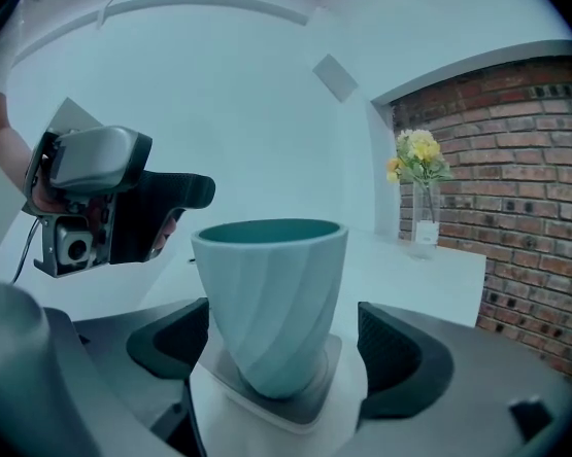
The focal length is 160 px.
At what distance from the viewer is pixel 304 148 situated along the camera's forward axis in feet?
1.955

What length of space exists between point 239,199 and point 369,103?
721 mm

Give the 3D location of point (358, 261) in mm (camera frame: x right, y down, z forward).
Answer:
(175, 82, 356)

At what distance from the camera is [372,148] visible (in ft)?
1.850

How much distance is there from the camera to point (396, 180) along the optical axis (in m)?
0.338

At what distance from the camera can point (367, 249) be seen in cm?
44.1

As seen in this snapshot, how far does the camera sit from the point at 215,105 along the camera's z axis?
0.430 meters

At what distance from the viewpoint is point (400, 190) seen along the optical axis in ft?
2.089

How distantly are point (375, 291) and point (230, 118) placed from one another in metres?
0.648

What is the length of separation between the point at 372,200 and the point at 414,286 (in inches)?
18.23

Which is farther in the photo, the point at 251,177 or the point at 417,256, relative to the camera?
the point at 251,177

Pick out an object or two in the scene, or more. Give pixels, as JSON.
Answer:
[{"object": "grey mat", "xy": [313, 396]}, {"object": "cup", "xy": [273, 303]}]

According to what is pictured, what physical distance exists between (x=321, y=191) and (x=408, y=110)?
583mm

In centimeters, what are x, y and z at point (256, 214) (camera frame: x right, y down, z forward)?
(-10.8, -5.0, 55.1)

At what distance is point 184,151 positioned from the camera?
0.418 metres

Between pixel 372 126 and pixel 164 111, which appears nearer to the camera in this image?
pixel 164 111

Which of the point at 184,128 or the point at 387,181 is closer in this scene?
the point at 184,128

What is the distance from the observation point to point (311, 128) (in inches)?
23.54
